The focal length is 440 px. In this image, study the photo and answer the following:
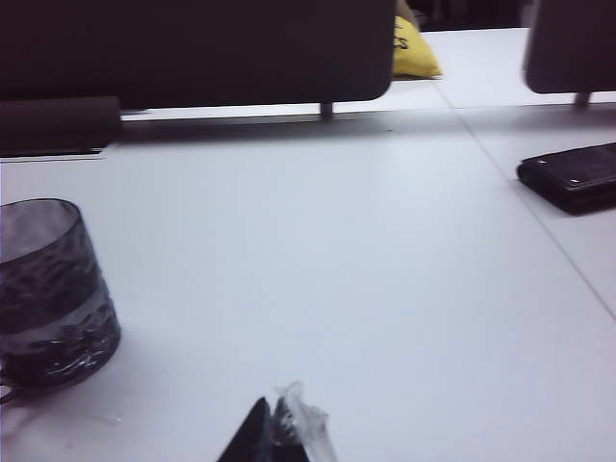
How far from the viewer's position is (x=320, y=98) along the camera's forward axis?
0.676 meters

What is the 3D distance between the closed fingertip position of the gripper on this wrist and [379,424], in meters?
0.169

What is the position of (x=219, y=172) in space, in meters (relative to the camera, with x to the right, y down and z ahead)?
(-0.115, -0.070, 0.538)

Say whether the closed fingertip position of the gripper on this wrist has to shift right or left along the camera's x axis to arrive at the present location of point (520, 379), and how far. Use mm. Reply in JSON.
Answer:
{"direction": "right", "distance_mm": 133}

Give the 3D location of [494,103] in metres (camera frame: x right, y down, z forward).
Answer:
(0.293, -0.205, 0.713)

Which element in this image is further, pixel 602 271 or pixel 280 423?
pixel 602 271

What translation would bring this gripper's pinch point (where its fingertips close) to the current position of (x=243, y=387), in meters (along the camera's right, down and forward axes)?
(-0.033, 0.059, 0.171)

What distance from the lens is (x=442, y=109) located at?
70.1cm

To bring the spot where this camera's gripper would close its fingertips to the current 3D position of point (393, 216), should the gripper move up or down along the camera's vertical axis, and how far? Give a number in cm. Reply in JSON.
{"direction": "up", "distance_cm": 5.1}

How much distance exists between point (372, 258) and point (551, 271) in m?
0.140

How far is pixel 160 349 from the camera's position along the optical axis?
11.65 inches

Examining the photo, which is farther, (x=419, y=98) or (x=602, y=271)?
(x=419, y=98)

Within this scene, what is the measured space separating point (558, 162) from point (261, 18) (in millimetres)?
428

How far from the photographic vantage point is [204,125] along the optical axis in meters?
0.690

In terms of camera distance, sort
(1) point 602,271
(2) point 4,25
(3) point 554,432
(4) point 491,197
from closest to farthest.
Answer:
(3) point 554,432 → (1) point 602,271 → (4) point 491,197 → (2) point 4,25

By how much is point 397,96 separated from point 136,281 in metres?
0.574

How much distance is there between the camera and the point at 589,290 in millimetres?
328

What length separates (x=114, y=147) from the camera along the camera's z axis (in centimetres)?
62.5

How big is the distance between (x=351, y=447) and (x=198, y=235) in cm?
25.0

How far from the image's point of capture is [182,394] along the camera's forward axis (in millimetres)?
265

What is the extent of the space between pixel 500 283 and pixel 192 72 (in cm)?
53.4

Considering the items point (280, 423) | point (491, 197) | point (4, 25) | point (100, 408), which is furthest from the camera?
point (4, 25)

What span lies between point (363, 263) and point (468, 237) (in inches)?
4.06

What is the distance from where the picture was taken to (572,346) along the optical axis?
0.929ft

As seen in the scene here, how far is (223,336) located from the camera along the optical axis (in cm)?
30.4

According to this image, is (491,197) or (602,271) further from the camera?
(491,197)

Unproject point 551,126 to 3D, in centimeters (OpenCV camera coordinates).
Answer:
(33.3, -14.4, 61.4)
